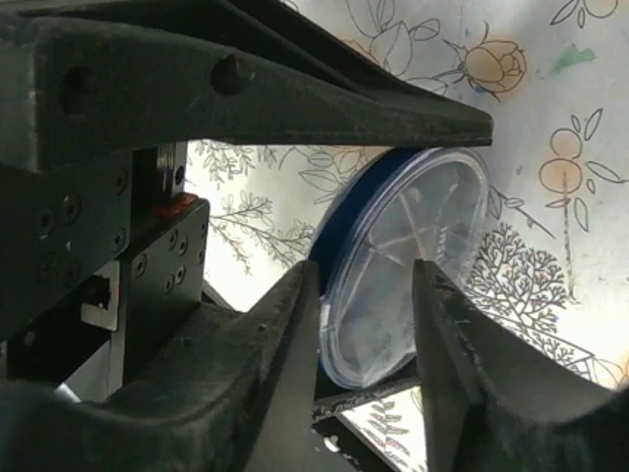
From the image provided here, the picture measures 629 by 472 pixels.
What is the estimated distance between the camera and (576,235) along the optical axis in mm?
189

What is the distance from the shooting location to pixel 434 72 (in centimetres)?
19.9

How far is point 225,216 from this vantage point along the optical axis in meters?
0.273

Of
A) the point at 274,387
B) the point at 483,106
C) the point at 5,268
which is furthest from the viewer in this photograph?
the point at 483,106

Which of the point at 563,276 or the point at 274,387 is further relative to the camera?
the point at 563,276

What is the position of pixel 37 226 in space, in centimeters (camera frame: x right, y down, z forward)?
(-5.2, -0.2, 12.4)

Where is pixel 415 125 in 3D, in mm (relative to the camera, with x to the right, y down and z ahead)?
(25, -27, 152)

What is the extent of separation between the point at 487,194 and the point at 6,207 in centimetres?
13.8

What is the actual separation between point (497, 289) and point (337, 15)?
4.23 inches

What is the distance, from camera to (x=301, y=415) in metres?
0.108

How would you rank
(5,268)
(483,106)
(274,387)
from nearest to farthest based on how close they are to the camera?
1. (274,387)
2. (5,268)
3. (483,106)

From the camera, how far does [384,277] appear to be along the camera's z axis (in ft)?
0.556

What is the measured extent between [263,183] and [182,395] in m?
0.184

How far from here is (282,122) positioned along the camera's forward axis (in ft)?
0.444

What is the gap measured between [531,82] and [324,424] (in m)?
0.170

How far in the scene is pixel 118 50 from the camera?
0.344 feet

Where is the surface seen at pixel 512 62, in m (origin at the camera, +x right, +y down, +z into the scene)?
(0.060, -0.052, 0.183)

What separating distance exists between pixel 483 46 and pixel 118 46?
12.0 cm

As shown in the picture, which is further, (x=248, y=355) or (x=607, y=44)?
(x=607, y=44)

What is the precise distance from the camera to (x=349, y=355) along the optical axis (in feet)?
0.569

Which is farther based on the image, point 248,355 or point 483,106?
point 483,106

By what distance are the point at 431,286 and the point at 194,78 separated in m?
0.060

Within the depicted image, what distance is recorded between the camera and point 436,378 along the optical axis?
98 millimetres
